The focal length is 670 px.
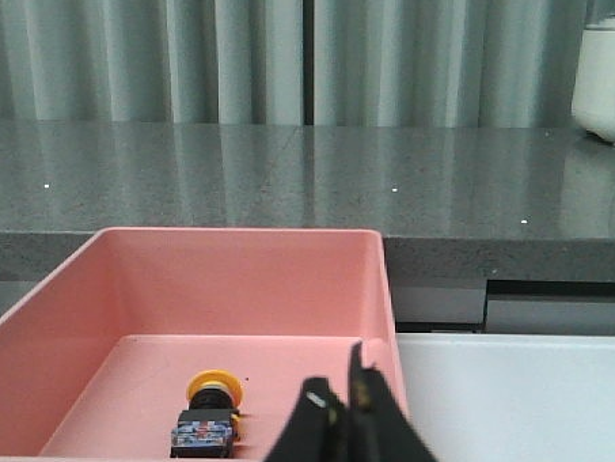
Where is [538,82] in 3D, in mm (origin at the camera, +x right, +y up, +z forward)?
(383, 246, 1105)

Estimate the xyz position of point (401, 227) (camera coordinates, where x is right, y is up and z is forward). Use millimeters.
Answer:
(86, 3, 612)

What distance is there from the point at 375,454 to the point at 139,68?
3.829ft

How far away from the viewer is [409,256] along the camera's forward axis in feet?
1.94

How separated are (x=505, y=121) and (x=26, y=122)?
81.3cm

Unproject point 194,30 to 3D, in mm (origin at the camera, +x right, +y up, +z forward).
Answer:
(-189, 337, 1146)

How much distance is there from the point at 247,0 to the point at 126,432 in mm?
834

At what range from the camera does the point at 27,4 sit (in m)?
1.13

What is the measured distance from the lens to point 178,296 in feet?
1.92

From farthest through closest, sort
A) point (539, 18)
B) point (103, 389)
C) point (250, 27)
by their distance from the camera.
point (250, 27) → point (539, 18) → point (103, 389)

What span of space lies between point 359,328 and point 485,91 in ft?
2.30

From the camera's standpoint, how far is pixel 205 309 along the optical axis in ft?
1.93

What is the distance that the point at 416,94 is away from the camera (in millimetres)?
1149

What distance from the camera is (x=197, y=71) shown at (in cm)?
116.9

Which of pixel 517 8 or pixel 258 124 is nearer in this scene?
pixel 517 8

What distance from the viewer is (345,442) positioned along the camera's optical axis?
9.2cm

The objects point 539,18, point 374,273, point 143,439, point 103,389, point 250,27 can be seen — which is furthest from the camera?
point 250,27

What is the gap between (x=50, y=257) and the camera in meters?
0.59

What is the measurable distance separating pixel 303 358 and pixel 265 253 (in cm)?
9.4

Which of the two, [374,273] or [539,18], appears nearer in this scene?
[374,273]

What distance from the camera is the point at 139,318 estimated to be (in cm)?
59.4

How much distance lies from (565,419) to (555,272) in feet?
0.49

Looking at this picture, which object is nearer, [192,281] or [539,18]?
[192,281]
